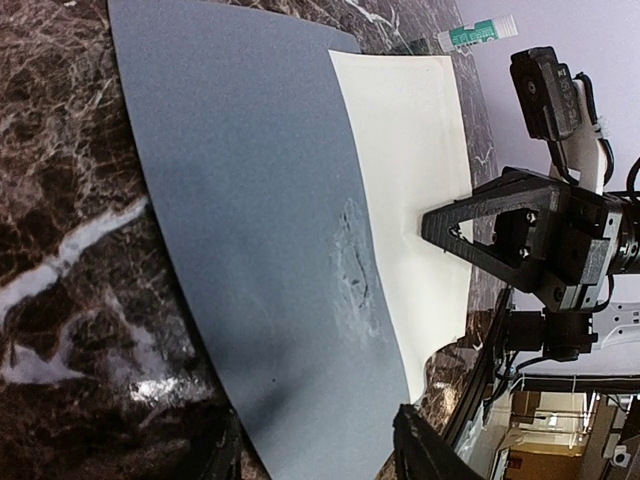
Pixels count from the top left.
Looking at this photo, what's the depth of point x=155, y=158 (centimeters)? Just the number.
8.0
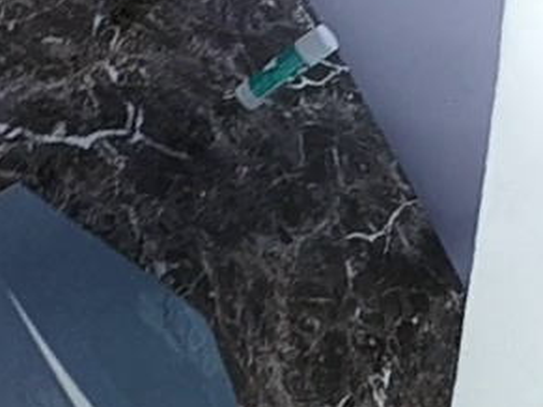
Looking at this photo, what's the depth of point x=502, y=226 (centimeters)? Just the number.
15.1
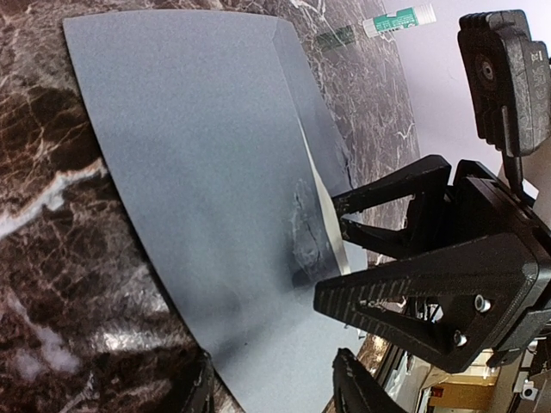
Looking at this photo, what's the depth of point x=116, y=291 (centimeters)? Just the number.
7.2
